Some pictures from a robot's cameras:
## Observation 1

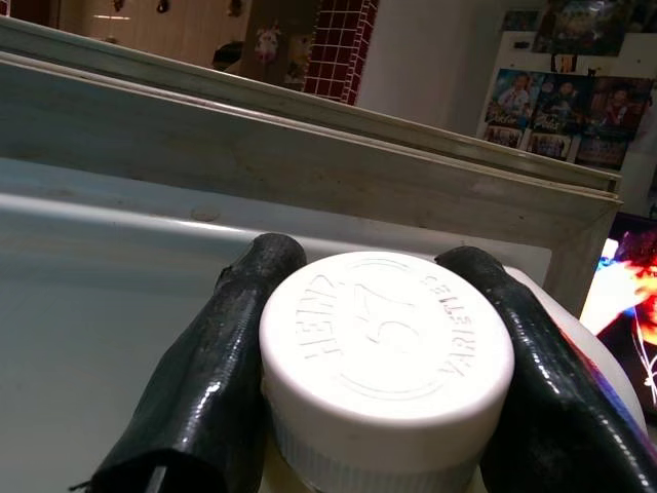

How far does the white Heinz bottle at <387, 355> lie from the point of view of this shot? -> 5.9 cm
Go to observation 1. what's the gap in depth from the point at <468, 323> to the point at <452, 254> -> 3.0 cm
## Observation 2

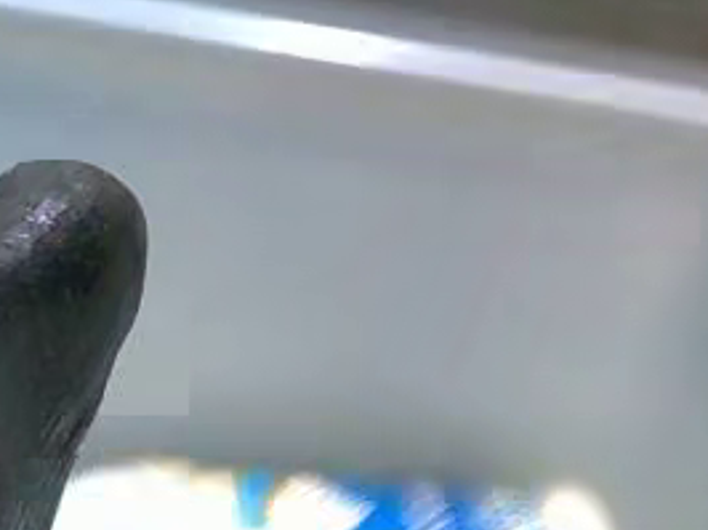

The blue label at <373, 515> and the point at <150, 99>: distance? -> 9.9 cm
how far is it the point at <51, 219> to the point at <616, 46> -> 17.6 cm
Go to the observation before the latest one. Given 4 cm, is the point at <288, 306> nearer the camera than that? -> no
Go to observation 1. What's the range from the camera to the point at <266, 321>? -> 6.2 cm
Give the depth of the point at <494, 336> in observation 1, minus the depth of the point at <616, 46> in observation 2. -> -17.4 cm
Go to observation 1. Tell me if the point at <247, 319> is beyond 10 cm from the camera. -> no
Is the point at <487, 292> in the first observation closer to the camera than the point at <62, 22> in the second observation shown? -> yes
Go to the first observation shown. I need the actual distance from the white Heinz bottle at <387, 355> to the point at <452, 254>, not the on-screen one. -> 4.2 cm
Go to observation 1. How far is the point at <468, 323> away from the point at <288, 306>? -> 2.8 cm
